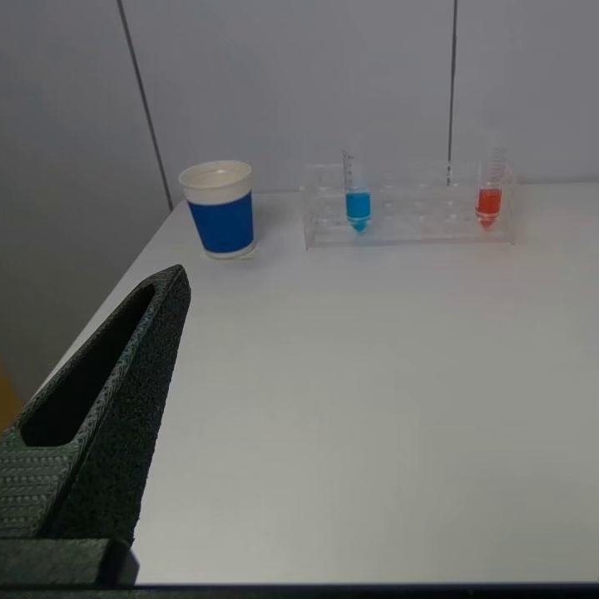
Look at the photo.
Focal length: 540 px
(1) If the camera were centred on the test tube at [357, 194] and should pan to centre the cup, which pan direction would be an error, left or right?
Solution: right
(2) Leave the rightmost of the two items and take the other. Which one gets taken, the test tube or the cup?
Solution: the cup
